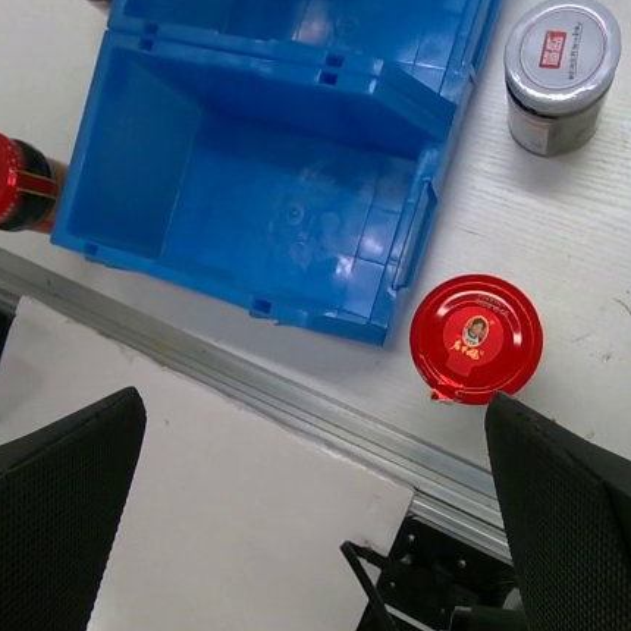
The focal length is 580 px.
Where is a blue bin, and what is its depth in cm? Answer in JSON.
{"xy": [260, 162], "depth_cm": 47.1}
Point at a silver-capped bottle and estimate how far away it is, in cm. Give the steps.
Pixel: (564, 47)
Edges: (505, 57), (608, 91)
Size in pixels = √((608 − 505)² + (91 − 57)²) = 108 px
Physical size ≈ 5.9 cm
Depth = focal length × physical size ÷ size in pixels = 580 × 5.9 ÷ 108 = 31.7 cm
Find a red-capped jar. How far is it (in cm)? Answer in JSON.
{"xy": [3, 184], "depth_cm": 38.3}
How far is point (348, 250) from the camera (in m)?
0.447
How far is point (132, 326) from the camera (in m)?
0.513
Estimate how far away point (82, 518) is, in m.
0.114
